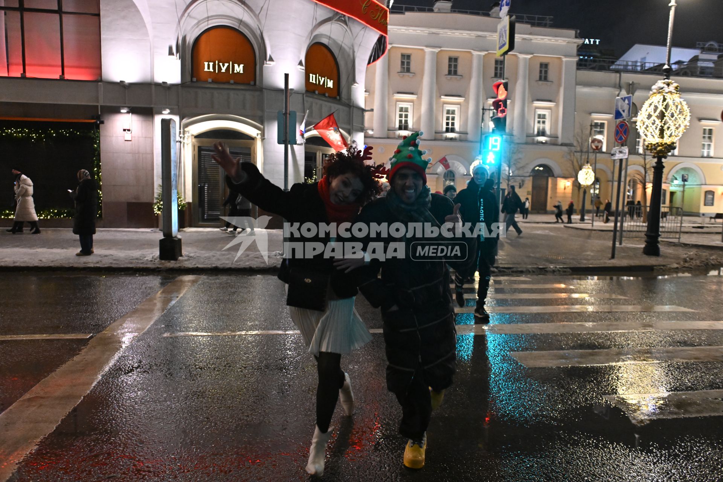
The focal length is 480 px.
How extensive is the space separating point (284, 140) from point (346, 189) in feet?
26.0

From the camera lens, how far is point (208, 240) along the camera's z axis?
14102 mm

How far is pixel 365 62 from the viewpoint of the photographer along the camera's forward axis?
20562mm

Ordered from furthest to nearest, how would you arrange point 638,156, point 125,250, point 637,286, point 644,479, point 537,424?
point 638,156
point 125,250
point 637,286
point 537,424
point 644,479

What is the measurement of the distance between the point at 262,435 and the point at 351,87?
1881 centimetres

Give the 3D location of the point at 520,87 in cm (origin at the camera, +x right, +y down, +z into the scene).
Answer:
(1432, -1378, 4281)

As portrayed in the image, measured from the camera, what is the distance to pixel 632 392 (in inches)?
163

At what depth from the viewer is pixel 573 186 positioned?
4397cm

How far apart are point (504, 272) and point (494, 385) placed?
701 centimetres

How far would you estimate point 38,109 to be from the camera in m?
16.2

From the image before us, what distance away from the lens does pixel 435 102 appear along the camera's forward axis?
4234 cm

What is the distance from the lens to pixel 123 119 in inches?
643

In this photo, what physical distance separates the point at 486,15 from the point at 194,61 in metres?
35.2

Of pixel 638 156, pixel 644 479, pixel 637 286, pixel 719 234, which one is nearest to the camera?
pixel 644 479

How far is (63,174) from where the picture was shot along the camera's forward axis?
16.7 meters

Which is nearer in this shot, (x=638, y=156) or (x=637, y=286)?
(x=637, y=286)

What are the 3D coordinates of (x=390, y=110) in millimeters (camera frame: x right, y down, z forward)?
(2539, -11535, 42031)

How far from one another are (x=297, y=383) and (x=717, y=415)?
3361 millimetres

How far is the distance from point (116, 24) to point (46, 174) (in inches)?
225

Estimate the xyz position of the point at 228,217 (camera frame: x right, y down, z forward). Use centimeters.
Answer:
(-432, -78, 1553)

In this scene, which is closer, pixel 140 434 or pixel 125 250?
pixel 140 434

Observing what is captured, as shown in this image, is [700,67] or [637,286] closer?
[637,286]

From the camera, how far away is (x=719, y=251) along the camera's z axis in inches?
606
